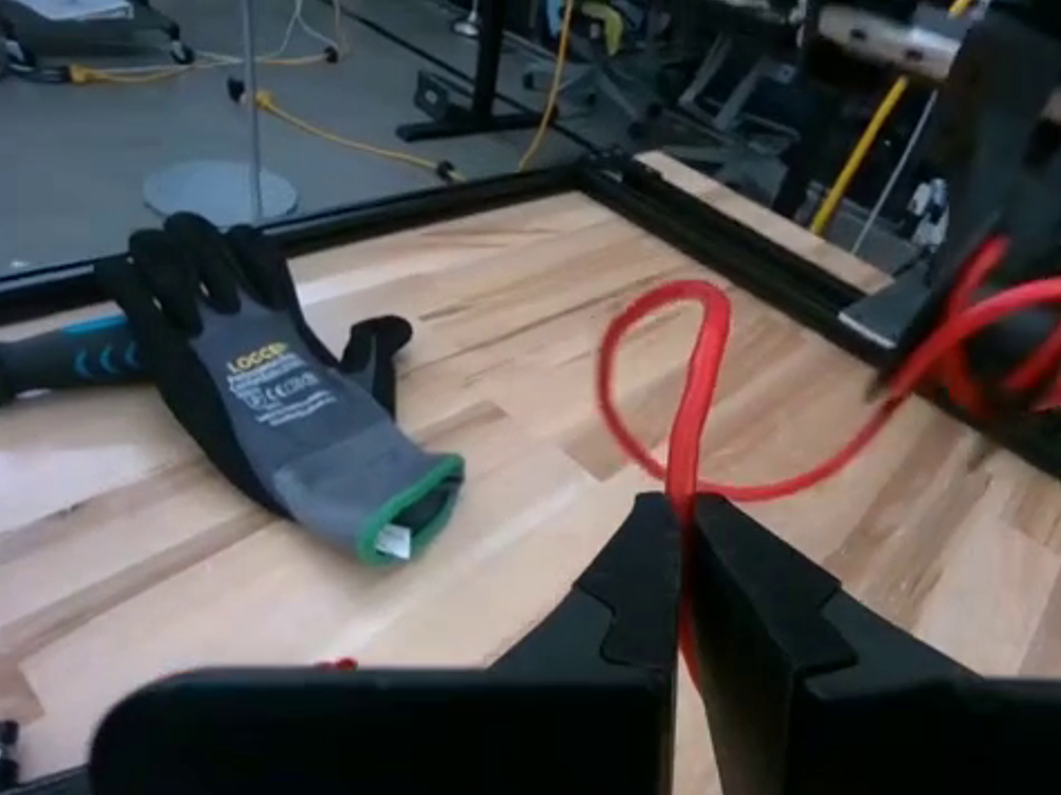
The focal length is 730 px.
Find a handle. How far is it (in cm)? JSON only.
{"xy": [30, 359], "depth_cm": 33.5}
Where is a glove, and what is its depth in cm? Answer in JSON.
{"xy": [278, 397], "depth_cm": 36.1}
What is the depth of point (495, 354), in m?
0.467
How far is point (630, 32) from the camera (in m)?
3.323
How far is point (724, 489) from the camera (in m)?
0.420
